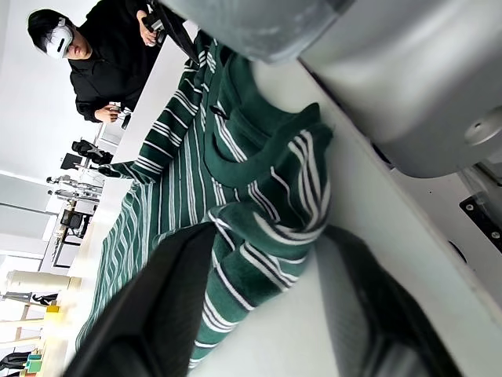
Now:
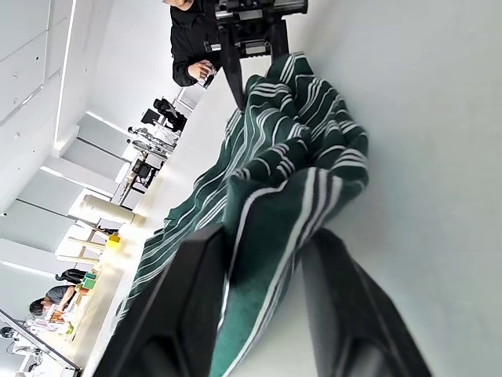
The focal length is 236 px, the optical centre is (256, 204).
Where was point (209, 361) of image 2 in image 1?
on the gripper
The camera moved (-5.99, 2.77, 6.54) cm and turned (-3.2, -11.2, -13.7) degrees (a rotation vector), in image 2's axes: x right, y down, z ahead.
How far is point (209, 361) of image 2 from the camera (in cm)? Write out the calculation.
Match in image 1: it moves with the camera, so can't triangulate
Depth ~ 7.1 cm
